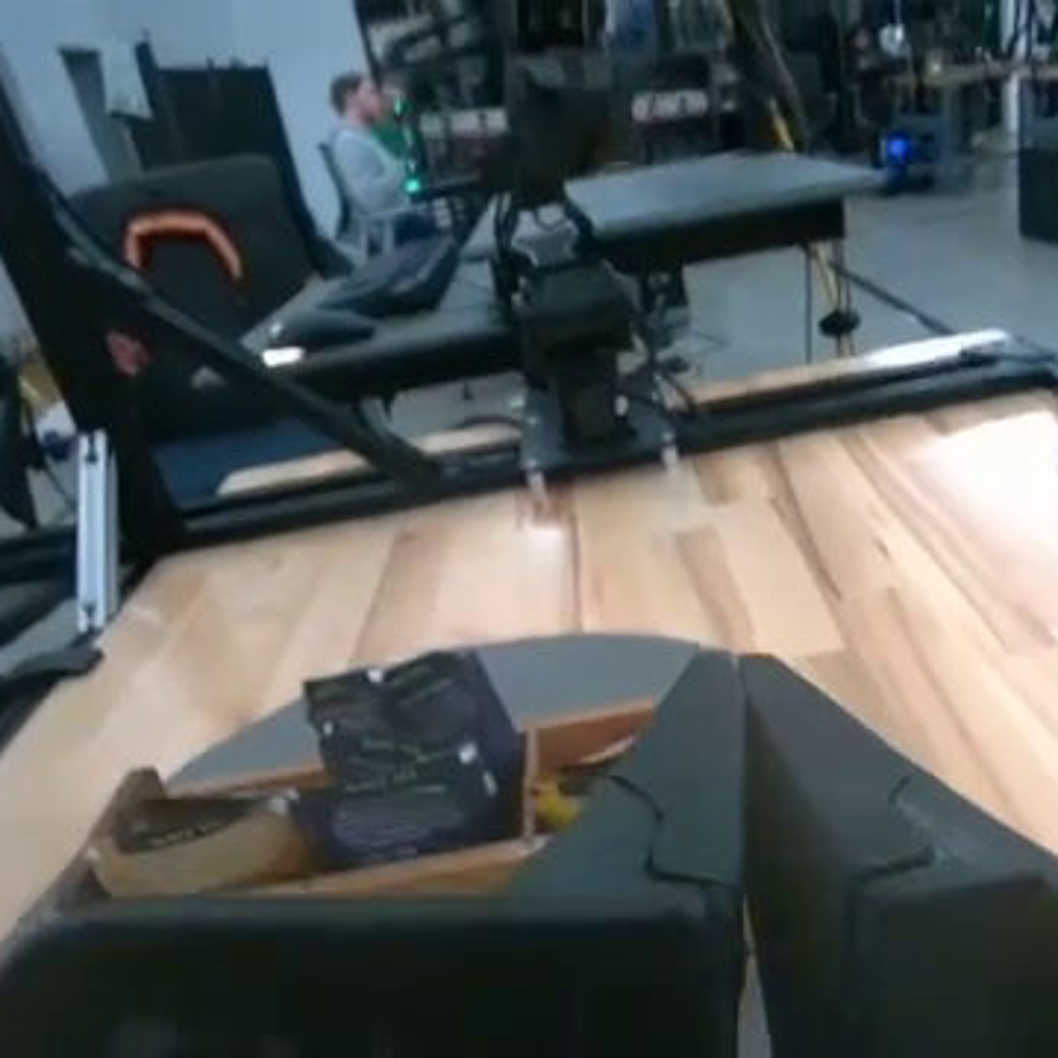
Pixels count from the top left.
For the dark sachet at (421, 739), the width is 7 centimetres.
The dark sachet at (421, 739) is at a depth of 34 centimetres.
